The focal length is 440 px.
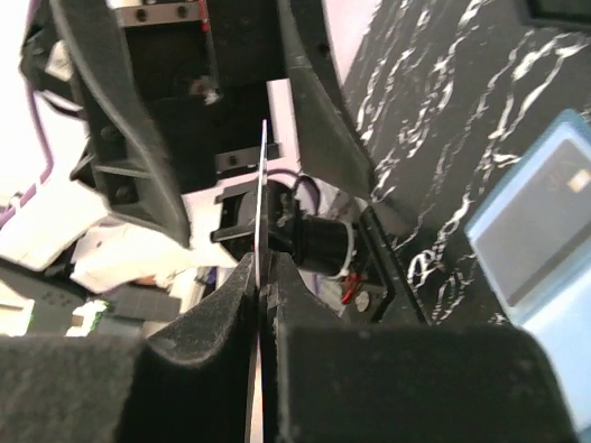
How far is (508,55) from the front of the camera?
317 millimetres

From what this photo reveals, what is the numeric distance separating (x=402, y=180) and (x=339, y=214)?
124 mm

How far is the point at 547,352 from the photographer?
0.229 m

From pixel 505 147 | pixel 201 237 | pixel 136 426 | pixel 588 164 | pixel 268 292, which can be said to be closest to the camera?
pixel 136 426

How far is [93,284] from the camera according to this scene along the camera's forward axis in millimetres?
483

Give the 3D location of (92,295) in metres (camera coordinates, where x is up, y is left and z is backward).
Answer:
(-0.084, 0.232, -0.500)

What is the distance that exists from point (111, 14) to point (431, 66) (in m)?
0.321

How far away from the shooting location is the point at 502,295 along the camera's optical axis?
0.262 m

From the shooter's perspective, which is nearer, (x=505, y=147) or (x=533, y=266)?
(x=533, y=266)

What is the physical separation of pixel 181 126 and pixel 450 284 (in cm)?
22.1

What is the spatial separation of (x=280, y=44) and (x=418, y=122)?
229 mm

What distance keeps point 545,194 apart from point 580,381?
0.320 ft

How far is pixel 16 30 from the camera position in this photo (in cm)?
56.7

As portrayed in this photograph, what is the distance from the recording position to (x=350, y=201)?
0.513 m

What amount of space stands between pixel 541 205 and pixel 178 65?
209 mm

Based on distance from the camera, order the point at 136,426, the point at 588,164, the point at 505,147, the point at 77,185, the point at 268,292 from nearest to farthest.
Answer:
the point at 136,426, the point at 268,292, the point at 588,164, the point at 505,147, the point at 77,185

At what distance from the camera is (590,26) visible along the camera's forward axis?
0.709 feet

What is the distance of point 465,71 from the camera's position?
36.4 cm

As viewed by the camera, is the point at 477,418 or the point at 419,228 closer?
the point at 477,418

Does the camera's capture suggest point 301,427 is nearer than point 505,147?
Yes

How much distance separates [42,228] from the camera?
1.346 ft

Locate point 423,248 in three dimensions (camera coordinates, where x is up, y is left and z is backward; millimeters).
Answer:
(-22, -105, -367)

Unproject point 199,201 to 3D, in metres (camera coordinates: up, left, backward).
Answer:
(0.021, 0.099, -0.452)
